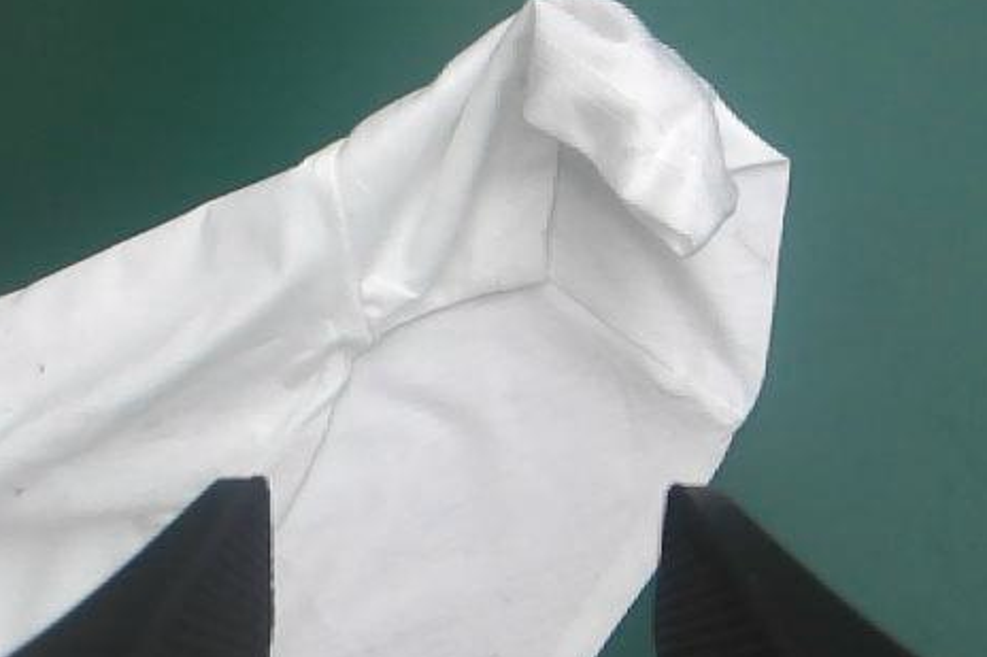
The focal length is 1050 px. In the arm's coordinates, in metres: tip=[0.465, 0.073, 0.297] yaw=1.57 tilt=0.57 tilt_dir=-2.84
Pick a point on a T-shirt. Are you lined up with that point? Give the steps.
T-shirt: at (477, 328)
Where the gripper would land: (574, 505)
Error right in the image ≈ -0.030 m
Error up in the image ≈ 0.054 m
Image right, in the arm's axes = (cos(yaw), sin(yaw)) = (cos(1.57), sin(1.57)) = (0.001, 1.000)
Image up, in the arm's axes = (-sin(yaw), cos(yaw)) = (-1.000, 0.001)
Move = error right × image right + error up × image up = -0.030 × (0.001, 1.000) + 0.054 × (-1.000, 0.001) = (-0.054, -0.030) m
New position = tip + move = (0.465, 0.073) + (-0.054, -0.030) = (0.411, 0.043) m
Length of the move = √((-0.054)² + (-0.030)²) = 0.062 m
Lined up (within 0.02 m)? 0.062 ≥ 0.02, so no
